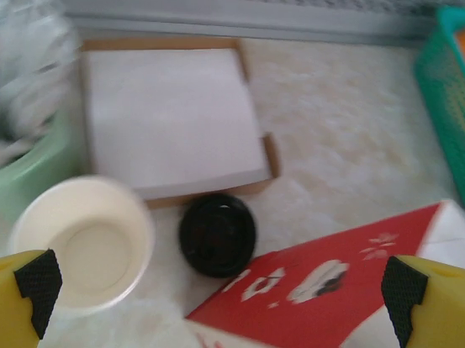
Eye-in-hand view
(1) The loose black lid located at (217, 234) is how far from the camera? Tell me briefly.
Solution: Depth: 37.7 centimetres.
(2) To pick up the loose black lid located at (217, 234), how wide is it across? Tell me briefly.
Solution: The loose black lid located at (217, 234): about 8.9 centimetres.
